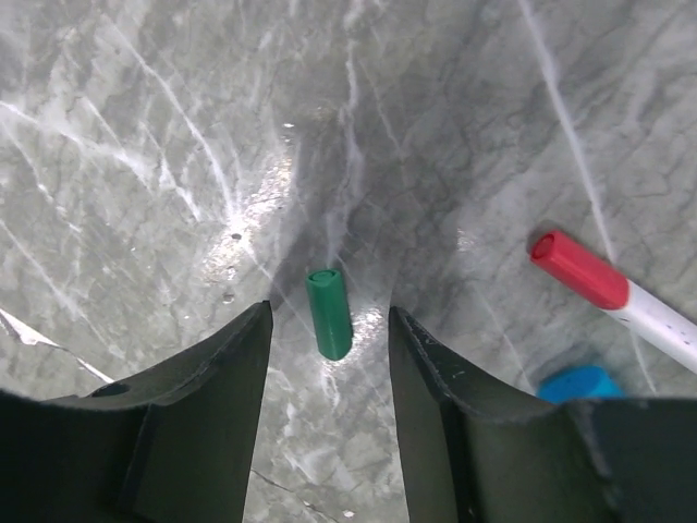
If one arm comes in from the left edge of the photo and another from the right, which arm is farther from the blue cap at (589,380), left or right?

left

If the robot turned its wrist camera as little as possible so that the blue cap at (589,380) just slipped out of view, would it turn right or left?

left

